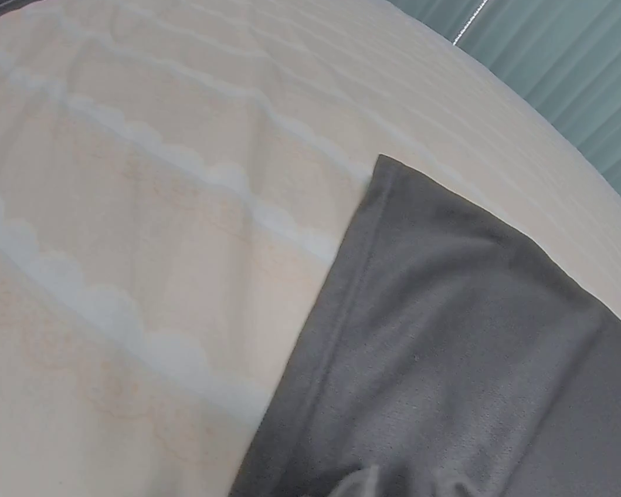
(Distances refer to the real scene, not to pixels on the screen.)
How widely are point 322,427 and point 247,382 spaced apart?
0.031 meters

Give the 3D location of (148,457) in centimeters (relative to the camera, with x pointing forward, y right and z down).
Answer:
(7.8, -5.4, 5.8)

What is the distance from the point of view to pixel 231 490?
7.7cm

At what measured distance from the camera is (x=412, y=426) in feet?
0.334

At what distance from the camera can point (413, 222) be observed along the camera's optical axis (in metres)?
0.171

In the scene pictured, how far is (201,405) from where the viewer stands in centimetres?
9.2

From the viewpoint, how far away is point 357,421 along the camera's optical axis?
0.327 feet

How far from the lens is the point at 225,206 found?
0.142m

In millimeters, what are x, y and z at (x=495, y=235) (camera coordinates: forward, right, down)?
(186, 125, -14)

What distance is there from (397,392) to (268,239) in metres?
0.087

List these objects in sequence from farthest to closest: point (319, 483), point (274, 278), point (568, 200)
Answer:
1. point (568, 200)
2. point (274, 278)
3. point (319, 483)

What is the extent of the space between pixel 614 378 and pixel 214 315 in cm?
29.6

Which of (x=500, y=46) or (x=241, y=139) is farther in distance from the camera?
(x=500, y=46)

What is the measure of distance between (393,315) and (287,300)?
48 mm

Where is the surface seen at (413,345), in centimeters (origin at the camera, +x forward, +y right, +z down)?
(12.5, 4.4, 4.3)

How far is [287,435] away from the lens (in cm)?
9.2

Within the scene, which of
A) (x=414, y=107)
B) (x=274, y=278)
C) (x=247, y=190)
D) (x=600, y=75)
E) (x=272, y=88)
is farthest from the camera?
(x=600, y=75)

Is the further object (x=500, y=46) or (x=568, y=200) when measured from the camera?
(x=500, y=46)

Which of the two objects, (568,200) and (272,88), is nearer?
(272,88)

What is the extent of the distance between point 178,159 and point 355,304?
112mm

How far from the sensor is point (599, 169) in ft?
3.550

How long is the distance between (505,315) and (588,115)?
1.539 metres

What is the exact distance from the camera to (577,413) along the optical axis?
0.125 metres
